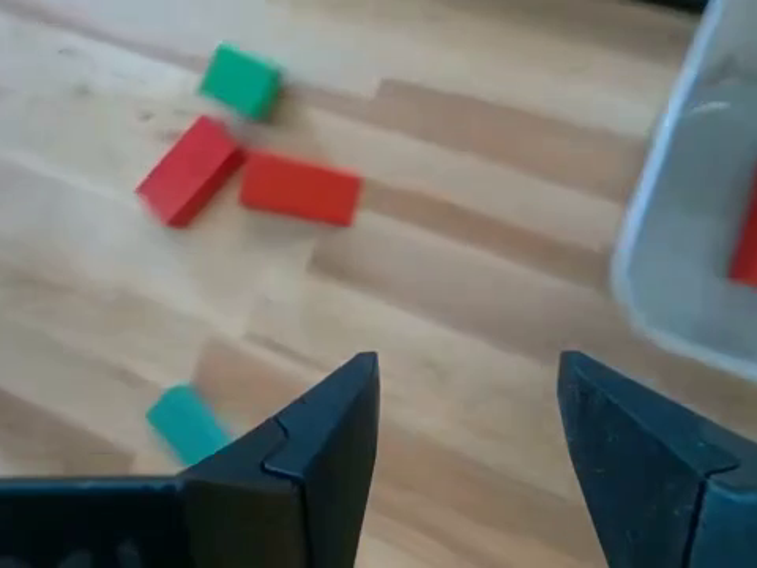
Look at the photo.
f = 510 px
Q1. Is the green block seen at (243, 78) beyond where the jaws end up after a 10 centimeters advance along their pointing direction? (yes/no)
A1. yes

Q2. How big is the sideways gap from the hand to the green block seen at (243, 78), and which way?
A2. left by 0.11 meters

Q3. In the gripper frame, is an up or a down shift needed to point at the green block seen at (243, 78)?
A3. up

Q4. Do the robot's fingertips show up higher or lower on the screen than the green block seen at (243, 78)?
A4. lower

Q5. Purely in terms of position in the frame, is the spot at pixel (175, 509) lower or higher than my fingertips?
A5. lower

